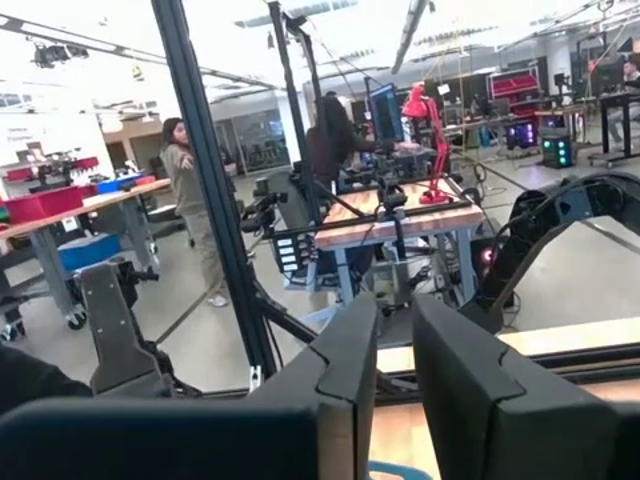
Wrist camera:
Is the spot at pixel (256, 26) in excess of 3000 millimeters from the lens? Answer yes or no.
Yes.
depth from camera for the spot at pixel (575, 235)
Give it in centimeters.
358.6 centimeters, roughly.
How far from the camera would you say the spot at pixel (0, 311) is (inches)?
Its depth is about 143.6 inches.
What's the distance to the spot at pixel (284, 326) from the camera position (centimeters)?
It's roughly 75.1 centimeters from the lens.
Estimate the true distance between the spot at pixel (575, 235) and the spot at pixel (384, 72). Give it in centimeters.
roughly 268.0 centimeters
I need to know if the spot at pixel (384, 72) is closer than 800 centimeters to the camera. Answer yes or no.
Yes.
